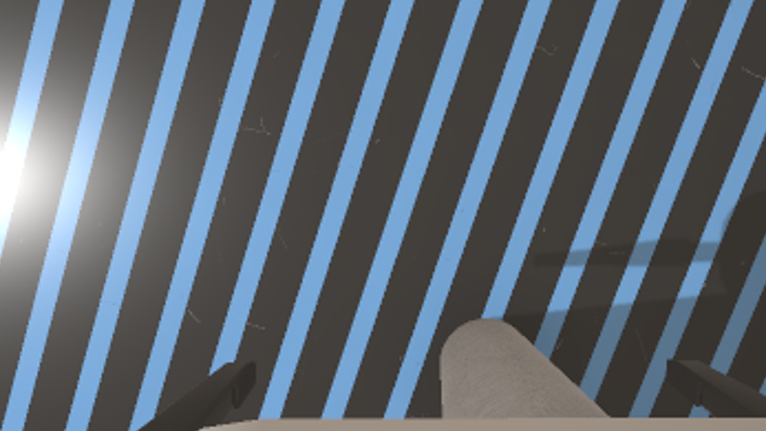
<question>In the direction the gripper is pointing, how far off is the spot at pixel (237, 354) (metres)? Tell me briefly.</question>
<answer>0.114 meters or so.</answer>
<question>Tell me whether the spot at pixel (237, 354) sits left of the fingers.</question>
<answer>Yes</answer>
